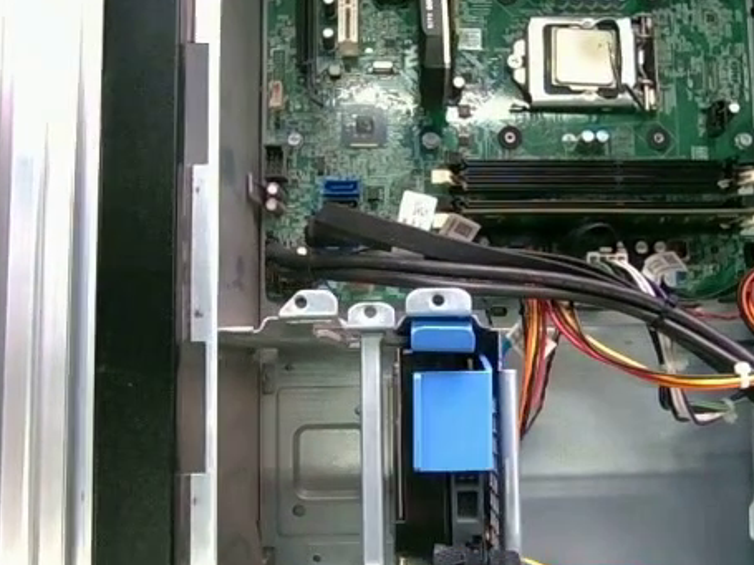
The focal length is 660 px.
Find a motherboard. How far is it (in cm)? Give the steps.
Pixel: (522, 77)
Endpoints: (262, 101), (753, 101)
Span in the image = 753 - 262 = 491 px
Actual span ≈ 24.6 cm
Depth = focal length × actual span / span in the image = 660 × 24.6 / 491 = 33.1 cm
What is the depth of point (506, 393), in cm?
18.4
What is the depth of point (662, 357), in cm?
26.9
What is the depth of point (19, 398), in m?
0.319
